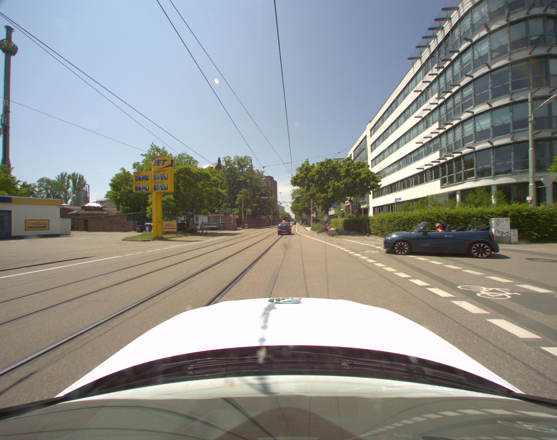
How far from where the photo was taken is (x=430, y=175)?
2379 cm

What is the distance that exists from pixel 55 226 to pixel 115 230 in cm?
1261

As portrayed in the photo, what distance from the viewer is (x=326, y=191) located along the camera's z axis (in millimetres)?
22682

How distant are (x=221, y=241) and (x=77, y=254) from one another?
9335 mm

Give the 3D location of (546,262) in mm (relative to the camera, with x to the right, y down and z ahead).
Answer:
(8302, 1357, 6551)

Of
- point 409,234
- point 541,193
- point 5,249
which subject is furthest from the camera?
point 541,193

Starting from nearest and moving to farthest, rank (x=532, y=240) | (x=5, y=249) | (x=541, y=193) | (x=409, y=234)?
(x=409, y=234), (x=532, y=240), (x=5, y=249), (x=541, y=193)

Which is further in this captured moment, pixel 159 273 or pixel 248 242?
pixel 248 242

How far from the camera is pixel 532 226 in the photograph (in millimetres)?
11012

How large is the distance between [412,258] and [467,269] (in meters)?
1.96

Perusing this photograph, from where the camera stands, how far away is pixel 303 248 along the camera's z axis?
11631 mm

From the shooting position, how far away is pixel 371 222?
62.5 feet

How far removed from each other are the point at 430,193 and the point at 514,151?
8.07 metres

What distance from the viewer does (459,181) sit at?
65.2 feet

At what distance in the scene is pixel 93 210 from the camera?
4984 centimetres

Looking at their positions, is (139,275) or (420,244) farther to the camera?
(420,244)

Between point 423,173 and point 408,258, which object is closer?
point 408,258

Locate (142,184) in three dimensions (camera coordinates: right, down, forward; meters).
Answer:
(-13.80, -3.38, 20.61)

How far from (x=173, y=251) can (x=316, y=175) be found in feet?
52.0

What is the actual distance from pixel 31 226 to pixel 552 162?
48.9 m

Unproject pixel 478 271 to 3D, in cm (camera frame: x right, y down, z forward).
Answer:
(551, 145, 586)

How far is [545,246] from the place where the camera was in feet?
32.4

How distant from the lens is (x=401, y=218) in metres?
14.7
